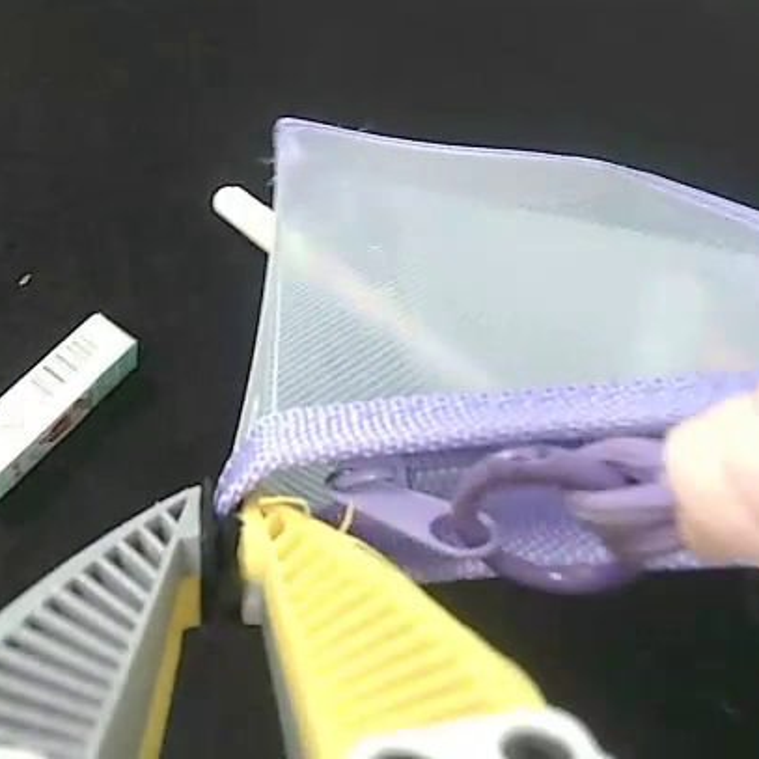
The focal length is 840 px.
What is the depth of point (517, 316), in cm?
25.2
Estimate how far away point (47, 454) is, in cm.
23.6
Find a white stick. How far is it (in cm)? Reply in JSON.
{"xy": [243, 211], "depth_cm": 28.4}
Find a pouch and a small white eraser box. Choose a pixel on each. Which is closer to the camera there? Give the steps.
Pouch: at (521, 314), depth ≈ 25.3 cm
Small white eraser box: at (40, 409), depth ≈ 22.6 cm
Comparison: 22.6 < 25.3
Closer: small white eraser box
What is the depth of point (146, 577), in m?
0.111
